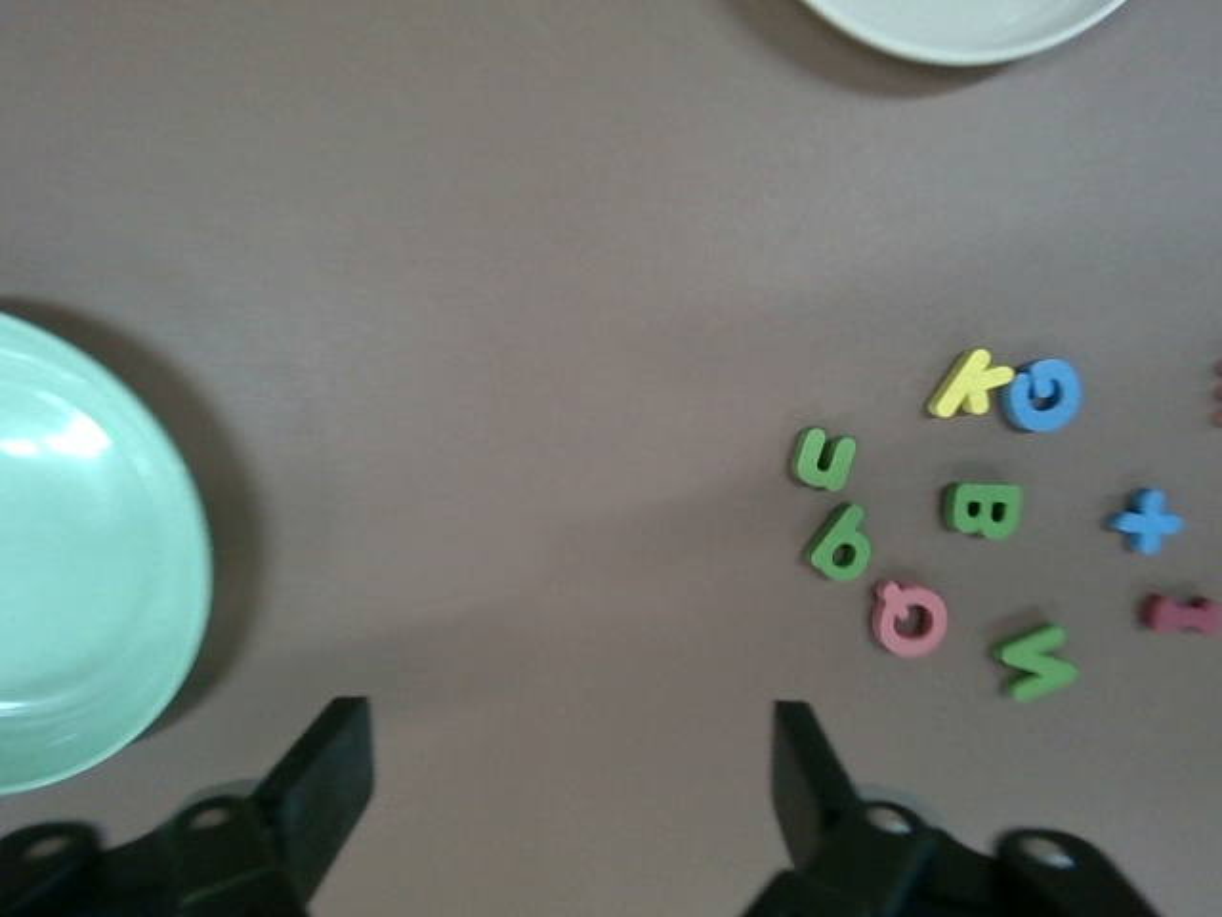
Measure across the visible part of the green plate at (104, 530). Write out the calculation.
Physical span ≈ 15.9 cm
Edge pixels: (105, 371), (105, 757)
Span in pixels = 757 − 371 = 386 px
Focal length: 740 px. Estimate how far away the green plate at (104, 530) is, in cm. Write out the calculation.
Distance from the camera = focal length × physical span / span in pixels = 740 × 15.9 / 386 = 30.5 cm
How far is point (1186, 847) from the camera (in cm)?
38.0
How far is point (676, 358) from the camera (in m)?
0.318
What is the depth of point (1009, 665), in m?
0.355
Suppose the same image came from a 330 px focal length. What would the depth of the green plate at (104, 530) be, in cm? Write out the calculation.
Distance from the camera = focal length × physical span / span in pixels = 330 × 15.9 / 386 = 13.6 cm
